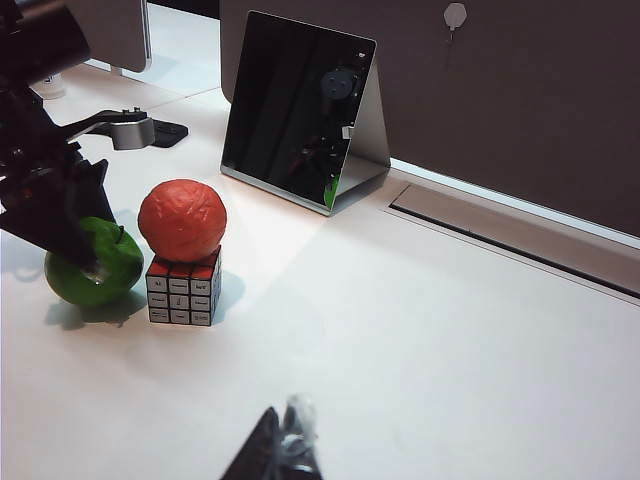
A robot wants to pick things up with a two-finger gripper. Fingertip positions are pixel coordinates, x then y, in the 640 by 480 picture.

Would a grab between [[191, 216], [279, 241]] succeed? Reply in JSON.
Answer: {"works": false, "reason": "finger_hits_object"}

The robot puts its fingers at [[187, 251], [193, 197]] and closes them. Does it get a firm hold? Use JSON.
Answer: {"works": true}

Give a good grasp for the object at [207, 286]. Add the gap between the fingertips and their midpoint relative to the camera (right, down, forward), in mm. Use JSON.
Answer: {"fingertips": [[131, 215], [225, 235]], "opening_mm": 86, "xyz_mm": [-130, -12, 400]}

